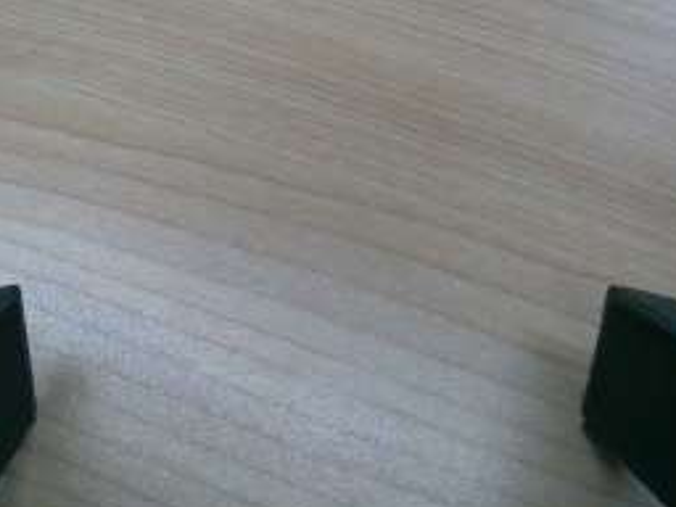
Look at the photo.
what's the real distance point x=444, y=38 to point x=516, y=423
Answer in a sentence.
The distance separating point x=444, y=38 and point x=516, y=423 is roughly 9.0 centimetres.
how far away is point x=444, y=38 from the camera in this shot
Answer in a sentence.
Seen from the camera, point x=444, y=38 lies at a depth of 14.2 centimetres.
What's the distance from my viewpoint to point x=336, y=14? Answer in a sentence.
The z-distance from the camera to point x=336, y=14 is 14.2 centimetres.
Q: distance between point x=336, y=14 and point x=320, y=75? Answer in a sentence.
Between point x=336, y=14 and point x=320, y=75, the distance is 2.0 centimetres.
